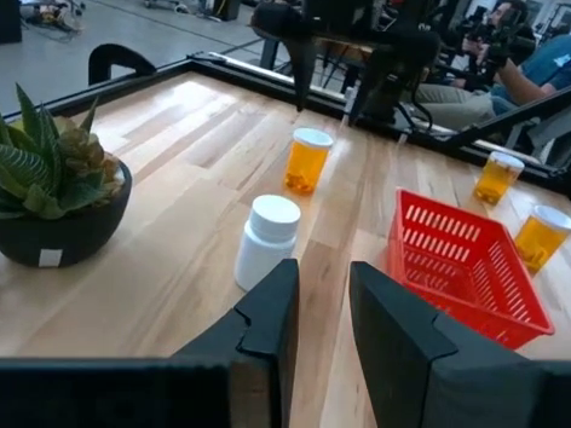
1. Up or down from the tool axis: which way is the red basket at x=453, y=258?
Shift down.
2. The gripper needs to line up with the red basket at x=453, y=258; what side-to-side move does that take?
That's 15.4 cm right.
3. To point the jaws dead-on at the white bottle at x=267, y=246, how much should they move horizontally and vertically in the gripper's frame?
It's 2.8 cm left and 5.9 cm down.
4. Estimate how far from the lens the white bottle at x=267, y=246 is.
It's 27.5 cm away.
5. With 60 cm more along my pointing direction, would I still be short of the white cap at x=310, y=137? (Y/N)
N
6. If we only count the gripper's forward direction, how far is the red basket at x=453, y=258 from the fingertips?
I'd say 26.8 cm.
